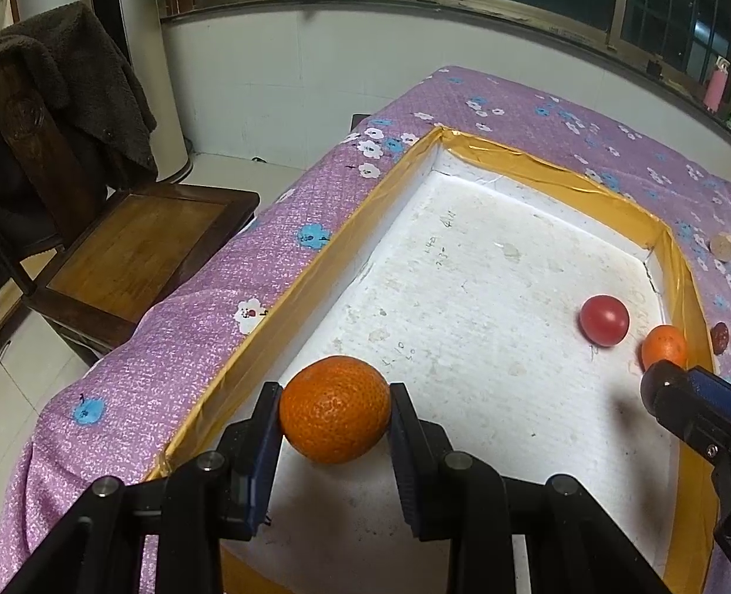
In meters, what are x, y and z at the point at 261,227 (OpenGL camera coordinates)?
(-0.062, 0.042, -0.210)

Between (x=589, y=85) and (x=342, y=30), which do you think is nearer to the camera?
(x=589, y=85)

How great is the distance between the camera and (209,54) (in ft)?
4.211

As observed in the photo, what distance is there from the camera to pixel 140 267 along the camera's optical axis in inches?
22.26

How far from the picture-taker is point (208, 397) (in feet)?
0.353

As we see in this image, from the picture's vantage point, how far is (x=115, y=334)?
470 mm

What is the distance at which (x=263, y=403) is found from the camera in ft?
0.324

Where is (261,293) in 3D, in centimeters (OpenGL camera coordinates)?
(-5.2, 0.2, -17.5)

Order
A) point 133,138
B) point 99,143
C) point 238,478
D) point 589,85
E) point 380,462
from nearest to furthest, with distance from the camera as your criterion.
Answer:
point 238,478
point 380,462
point 99,143
point 133,138
point 589,85

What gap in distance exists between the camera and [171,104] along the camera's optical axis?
136.5 centimetres

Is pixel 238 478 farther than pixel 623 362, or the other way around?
pixel 623 362

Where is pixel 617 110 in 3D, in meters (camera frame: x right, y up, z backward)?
(0.890, 0.637, -0.906)

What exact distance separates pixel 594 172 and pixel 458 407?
34.7cm

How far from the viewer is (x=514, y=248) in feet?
0.750

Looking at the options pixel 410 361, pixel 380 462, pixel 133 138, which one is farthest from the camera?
pixel 133 138

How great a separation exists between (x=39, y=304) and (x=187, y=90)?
1472 mm

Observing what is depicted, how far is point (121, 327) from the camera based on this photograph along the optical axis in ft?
1.574

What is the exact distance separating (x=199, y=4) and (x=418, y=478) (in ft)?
6.392

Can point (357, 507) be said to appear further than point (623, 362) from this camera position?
No

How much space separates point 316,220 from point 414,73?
120.9 centimetres

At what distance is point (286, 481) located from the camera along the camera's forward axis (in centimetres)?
12.7

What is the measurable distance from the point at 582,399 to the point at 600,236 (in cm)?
15.7

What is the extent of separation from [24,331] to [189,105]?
4.431 feet
